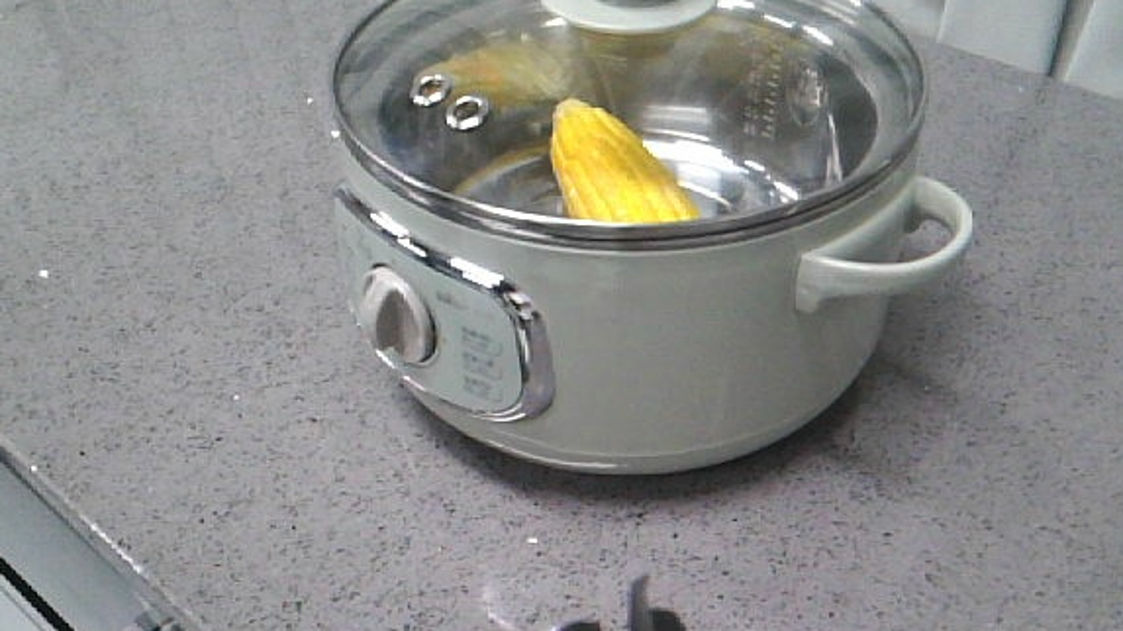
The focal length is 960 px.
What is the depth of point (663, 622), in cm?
11.3
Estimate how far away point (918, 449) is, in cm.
43.8
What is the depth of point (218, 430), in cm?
44.7
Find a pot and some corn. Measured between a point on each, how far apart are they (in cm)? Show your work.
Pot: at (579, 343), depth ≈ 34.3 cm
Corn: at (608, 175), depth ≈ 42.7 cm
Offset across the image ≈ 8.2 cm
Depth offset = 42.7 - 34.3 = 8.4 cm
Total distance = √(offset across the image² + depth offset²) = √(8.2² + 8.4²) = 11.7 cm
